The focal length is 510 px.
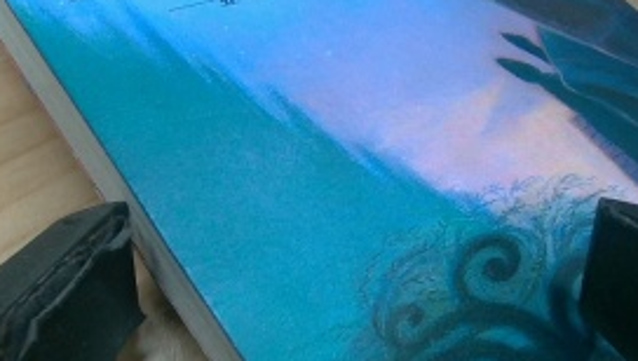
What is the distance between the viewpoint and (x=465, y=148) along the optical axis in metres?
0.106

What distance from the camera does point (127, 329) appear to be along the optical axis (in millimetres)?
85

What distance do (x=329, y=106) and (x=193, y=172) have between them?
3.1 cm

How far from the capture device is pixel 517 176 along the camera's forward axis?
0.106 m

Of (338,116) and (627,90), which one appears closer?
(338,116)

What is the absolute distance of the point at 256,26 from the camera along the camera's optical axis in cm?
10.7

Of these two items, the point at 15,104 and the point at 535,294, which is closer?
the point at 535,294

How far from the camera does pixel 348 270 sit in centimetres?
8.4

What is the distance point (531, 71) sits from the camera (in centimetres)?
13.2

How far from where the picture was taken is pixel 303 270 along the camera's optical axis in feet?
0.268

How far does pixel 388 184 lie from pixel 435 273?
0.019 metres

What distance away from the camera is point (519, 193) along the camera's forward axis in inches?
4.09

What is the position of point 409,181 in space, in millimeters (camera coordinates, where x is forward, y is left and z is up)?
(98, -17, 0)

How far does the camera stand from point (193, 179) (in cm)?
8.5

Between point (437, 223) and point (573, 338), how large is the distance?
1.21 inches

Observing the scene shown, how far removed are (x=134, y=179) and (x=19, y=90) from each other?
0.072 metres

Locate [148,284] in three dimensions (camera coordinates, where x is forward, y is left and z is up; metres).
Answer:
(0.100, 0.034, -0.021)

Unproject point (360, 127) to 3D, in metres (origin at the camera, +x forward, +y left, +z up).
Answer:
(0.101, -0.008, 0.010)

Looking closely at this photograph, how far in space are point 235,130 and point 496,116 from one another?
0.060 m

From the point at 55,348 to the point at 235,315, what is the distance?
0.080 feet

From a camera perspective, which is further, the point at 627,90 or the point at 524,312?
the point at 627,90
